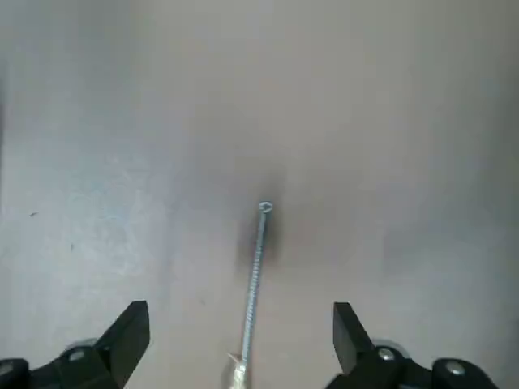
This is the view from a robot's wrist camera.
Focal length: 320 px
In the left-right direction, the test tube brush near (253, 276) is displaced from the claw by 4mm to the right.
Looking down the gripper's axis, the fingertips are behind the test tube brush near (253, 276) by 38mm.
